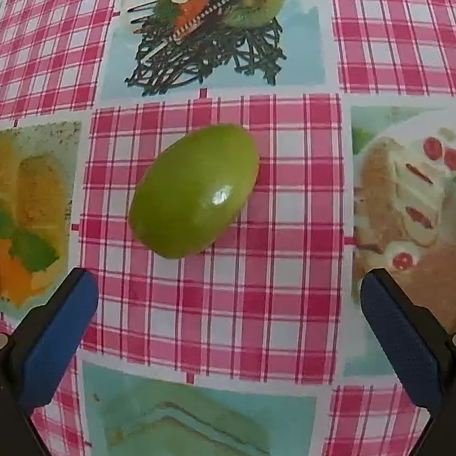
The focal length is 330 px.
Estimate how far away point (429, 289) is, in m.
0.113
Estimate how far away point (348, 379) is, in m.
0.113
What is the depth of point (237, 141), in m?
0.118
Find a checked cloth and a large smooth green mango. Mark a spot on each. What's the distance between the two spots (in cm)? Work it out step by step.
Checked cloth: at (419, 12), depth ≈ 13.3 cm
Large smooth green mango: at (195, 191), depth ≈ 11.0 cm
Offset across the image ≈ 13.9 cm
Depth offset = 13.3 − 11.0 = 2.3 cm
Straight-line distance = √(offset across the image² + depth offset²) = √(13.9² + 2.3²) = 14.1 cm
